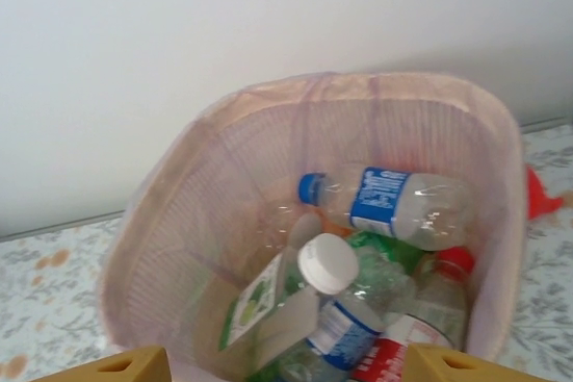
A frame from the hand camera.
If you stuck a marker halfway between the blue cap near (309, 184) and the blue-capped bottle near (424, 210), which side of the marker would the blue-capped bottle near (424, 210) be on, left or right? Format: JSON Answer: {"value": "right"}
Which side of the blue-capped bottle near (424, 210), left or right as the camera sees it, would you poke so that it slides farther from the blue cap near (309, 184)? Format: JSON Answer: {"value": "left"}
